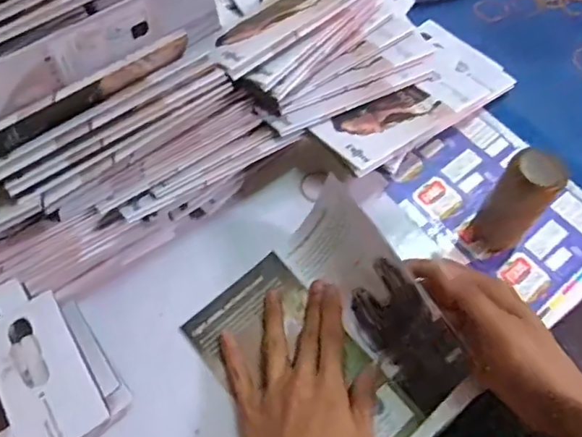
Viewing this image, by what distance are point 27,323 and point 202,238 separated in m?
0.158

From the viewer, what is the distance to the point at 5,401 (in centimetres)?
34.9

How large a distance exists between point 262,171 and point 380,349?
18.4 cm

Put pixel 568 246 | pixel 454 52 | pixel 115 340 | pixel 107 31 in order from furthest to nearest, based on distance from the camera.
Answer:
pixel 454 52 → pixel 568 246 → pixel 115 340 → pixel 107 31

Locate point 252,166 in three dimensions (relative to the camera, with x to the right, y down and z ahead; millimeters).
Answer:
(-36, -49, 496)

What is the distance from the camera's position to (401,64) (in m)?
0.508

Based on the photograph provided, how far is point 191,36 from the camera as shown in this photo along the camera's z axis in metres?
0.482

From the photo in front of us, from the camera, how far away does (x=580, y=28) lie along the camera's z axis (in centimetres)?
59.3

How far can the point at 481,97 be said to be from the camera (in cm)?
51.5

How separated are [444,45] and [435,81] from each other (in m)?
0.075

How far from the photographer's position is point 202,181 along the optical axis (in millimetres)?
429

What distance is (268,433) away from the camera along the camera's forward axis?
1.259ft

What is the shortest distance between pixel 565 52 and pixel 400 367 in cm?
39.6

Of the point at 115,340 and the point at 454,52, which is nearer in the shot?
the point at 115,340

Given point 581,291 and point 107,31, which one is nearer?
point 107,31

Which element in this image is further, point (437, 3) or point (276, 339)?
point (437, 3)

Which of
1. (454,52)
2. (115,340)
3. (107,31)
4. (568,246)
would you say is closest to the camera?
(107,31)

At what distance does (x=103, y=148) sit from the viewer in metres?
0.382

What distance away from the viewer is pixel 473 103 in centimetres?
51.1

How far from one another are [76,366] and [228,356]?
0.374 ft

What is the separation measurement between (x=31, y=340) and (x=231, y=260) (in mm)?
168

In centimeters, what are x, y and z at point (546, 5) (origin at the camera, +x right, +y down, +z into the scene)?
(29.4, -24.7, 61.2)

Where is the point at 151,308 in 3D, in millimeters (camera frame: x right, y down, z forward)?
(-116, 73, 454)
